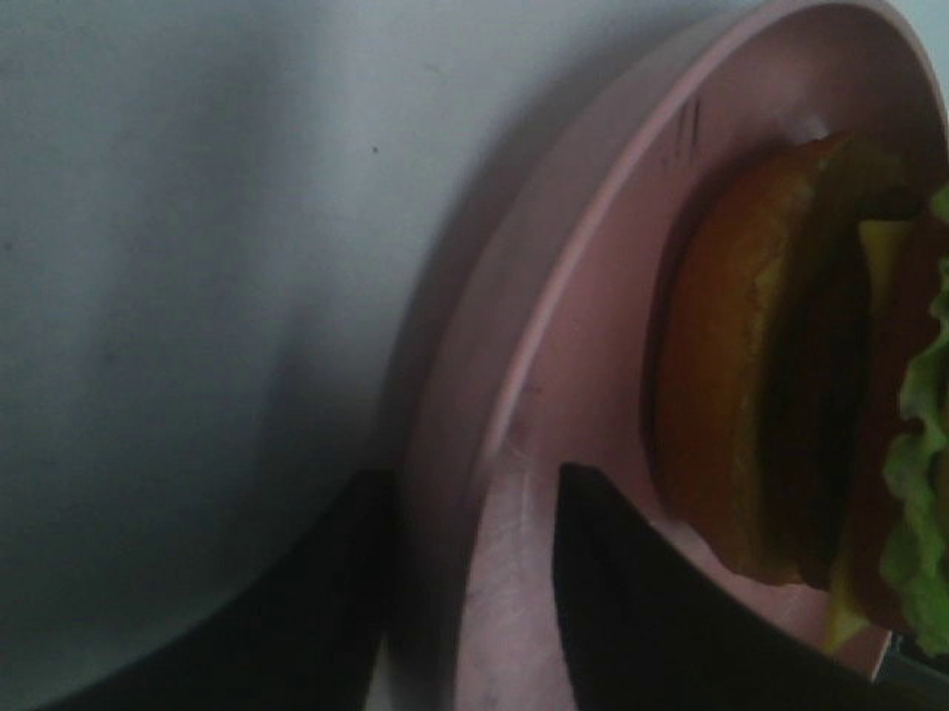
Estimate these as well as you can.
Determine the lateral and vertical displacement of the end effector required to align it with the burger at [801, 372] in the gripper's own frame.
To aim the arm at the burger at [801, 372], jog it 64 mm right and 12 mm up.

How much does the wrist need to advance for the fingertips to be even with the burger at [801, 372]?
The forward offset of the burger at [801, 372] from the gripper's fingertips along the tool axis is 30 mm.

